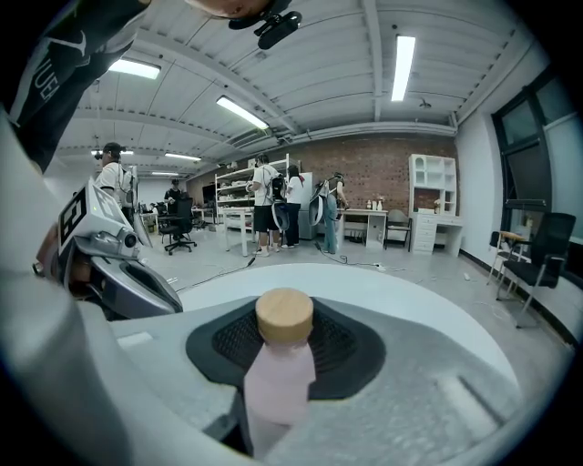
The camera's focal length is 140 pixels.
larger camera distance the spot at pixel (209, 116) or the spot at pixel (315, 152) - The spot at pixel (315, 152)
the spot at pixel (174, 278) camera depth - 1.38 m
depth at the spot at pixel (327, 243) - 2.21 m
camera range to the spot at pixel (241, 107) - 1.79 m
